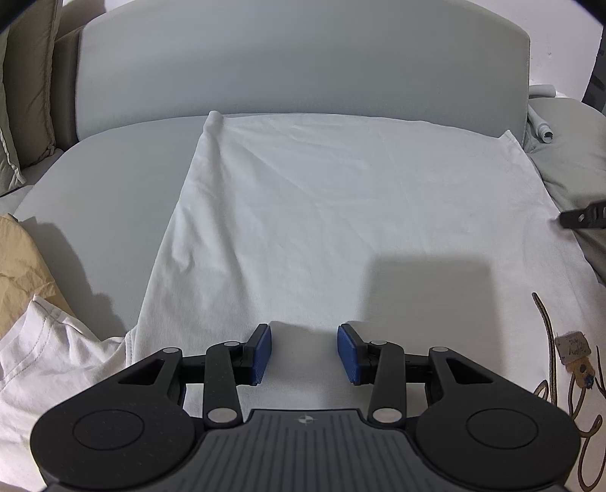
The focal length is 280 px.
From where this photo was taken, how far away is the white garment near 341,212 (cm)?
About 20.5 centimetres.
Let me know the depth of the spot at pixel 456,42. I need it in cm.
About 29.8 centimetres.
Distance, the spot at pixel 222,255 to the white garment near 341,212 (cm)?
About 9.1 centimetres.
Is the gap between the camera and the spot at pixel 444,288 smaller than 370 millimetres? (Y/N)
Y.
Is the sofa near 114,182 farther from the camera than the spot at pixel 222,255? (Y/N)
Y.
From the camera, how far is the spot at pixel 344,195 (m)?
About 0.215 metres.
